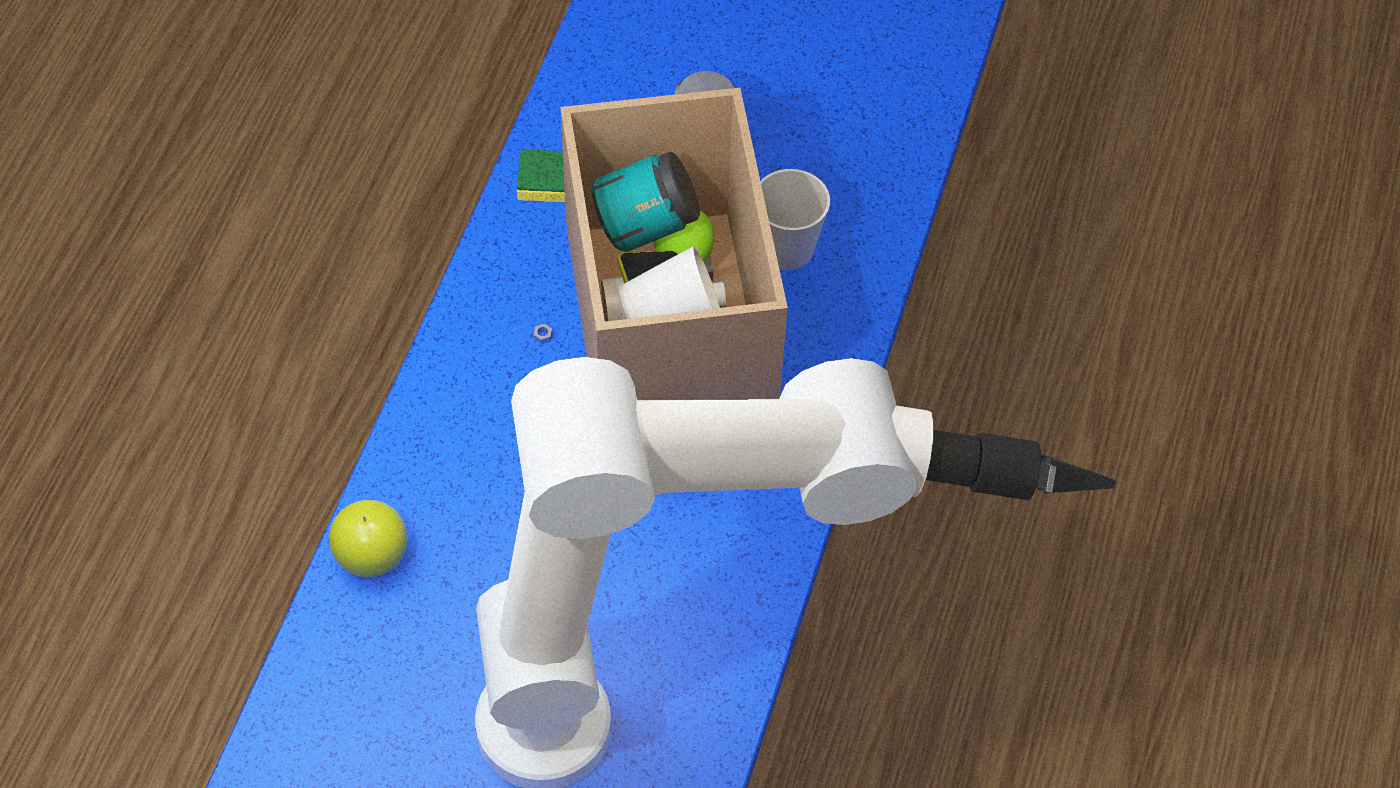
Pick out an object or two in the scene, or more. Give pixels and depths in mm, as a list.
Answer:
- jar [645, 201]: 2572 mm
- nut [540, 330]: 2670 mm

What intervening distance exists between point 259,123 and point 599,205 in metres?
1.307

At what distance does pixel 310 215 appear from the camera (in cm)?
363.3

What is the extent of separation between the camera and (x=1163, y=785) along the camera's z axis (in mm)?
3143

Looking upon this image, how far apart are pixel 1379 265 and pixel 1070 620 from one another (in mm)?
817

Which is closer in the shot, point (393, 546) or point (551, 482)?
point (551, 482)

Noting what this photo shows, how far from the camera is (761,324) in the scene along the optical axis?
8.033 ft

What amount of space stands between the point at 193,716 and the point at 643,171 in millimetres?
1097

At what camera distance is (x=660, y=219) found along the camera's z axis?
2580 mm

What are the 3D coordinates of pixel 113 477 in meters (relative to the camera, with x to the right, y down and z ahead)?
(-0.845, 0.120, 3.372)

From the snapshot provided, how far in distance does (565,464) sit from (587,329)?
0.693 m

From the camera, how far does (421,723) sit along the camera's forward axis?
2.408 metres

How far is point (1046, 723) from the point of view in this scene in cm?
318.9

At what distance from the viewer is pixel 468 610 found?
2.479 m

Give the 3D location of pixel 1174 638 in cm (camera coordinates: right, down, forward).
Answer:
(66.1, 34.1, 326.3)

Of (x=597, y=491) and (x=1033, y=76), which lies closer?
(x=597, y=491)

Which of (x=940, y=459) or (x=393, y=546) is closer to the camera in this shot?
(x=940, y=459)

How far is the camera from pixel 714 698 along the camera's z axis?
2.429 meters
